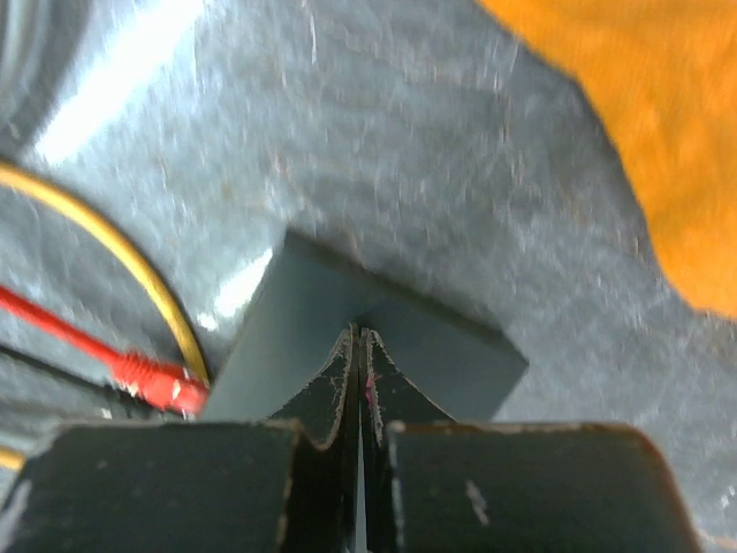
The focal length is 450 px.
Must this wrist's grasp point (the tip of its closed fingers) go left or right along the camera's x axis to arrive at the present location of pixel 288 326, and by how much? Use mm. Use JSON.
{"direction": "left", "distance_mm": 24}

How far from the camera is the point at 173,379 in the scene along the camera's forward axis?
16.2 cm

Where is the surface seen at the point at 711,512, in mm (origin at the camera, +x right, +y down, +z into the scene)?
(186, 126, 241)

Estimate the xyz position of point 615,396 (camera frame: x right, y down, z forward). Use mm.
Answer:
(115, 55, 206)

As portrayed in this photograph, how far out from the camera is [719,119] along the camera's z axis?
0.382 ft

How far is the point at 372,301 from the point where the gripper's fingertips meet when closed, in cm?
1.4

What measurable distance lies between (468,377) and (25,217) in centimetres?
16.6

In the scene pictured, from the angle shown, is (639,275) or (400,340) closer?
(400,340)

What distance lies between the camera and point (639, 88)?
0.433 feet

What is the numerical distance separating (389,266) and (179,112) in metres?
0.091

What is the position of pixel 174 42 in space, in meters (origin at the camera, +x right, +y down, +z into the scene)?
(-0.060, -0.074, 0.140)

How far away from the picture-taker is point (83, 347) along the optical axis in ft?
0.551

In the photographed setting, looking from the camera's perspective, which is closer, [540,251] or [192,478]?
[192,478]

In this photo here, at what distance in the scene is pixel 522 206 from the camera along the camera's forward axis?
0.169m

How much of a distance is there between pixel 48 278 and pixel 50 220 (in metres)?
0.023

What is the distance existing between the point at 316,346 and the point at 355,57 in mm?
97

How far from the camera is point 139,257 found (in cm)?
16.4

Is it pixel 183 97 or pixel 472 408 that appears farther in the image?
pixel 472 408

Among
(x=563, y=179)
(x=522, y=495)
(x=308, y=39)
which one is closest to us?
(x=522, y=495)

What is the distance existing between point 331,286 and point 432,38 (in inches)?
3.42

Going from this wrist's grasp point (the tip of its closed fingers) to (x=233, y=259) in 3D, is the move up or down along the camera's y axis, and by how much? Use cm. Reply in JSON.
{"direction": "up", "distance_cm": 2.7}

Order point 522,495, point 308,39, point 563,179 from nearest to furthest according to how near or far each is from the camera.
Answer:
point 522,495 → point 308,39 → point 563,179

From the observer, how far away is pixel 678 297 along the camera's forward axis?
0.189 meters

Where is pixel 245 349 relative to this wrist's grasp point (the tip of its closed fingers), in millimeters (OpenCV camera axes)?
(-40, 4, 6)

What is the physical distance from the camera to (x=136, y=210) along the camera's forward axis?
0.159 m

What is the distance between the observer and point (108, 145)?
0.150 metres

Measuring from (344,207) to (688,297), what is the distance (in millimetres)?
118
